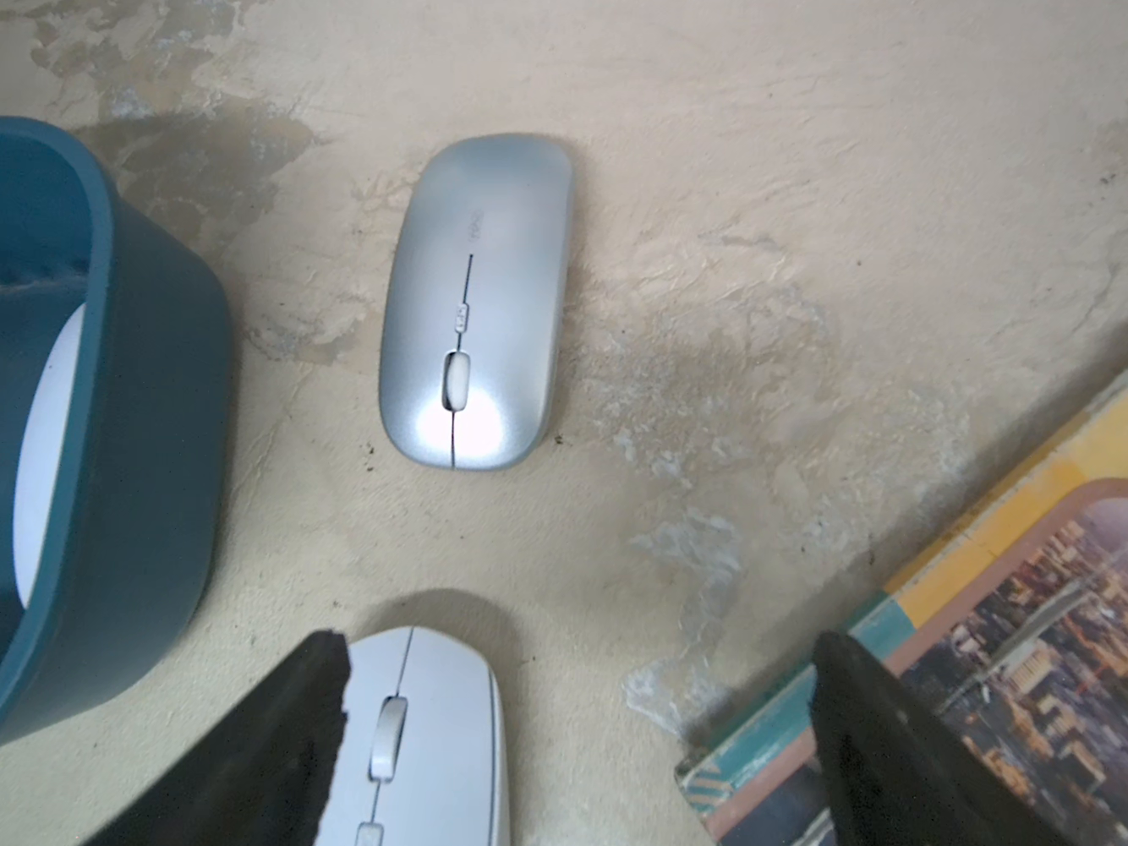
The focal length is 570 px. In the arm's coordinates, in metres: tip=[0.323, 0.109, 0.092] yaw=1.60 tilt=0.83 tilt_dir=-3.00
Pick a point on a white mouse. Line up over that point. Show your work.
White mouse: pixel (416, 789)
Where the gripper would land: (614, 632)
Offset right in the picture ≈ -0.048 m
Offset up in the picture ≈ -0.032 m
Picture right, in the arm's axes = (cos(yaw), sin(yaw)) = (cos(1.60), sin(1.60)) = (-0.029, 1.000)
Picture up, in the arm's axes = (-sin(yaw), cos(yaw)) = (-1.000, -0.029)
Move = offset right * picture right + offset up * picture up = -0.048 * (-0.029, 1.000) + (-0.032) * (-1.000, -0.029) = (0.033, -0.047) m
New position = tip + move = (0.323, 0.109) + (0.033, -0.047) = (0.356, 0.062) m
Length of the move = sqrt(0.033^2 + (-0.047)^2) = 0.057 m
Lined up before the move (within 0.02 m)? 0.057 >= 0.02, so no
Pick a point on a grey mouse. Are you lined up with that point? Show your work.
Grey mouse: pixel (479, 269)
Where the gripper would land: (614, 632)
Offset right in the picture ≈ -0.039 m
Offset up in the picture ≈ 0.098 m
Picture right, in the arm's axes = (cos(yaw), sin(yaw)) = (cos(1.60), sin(1.60)) = (-0.029, 1.000)
Picture up, in the arm's axes = (-sin(yaw), cos(yaw)) = (-1.000, -0.029)
Move = offset right * picture right + offset up * picture up = -0.039 * (-0.029, 1.000) + 0.098 * (-1.000, -0.029) = (-0.097, -0.042) m
New position = tip + move = (0.323, 0.109) + (-0.097, -0.042) = (0.226, 0.067) m
Length of the move = sqrt((-0.097)^2 + (-0.042)^2) = 0.106 m
Lined up (within 0.02 m)? 0.106 >= 0.02, so no
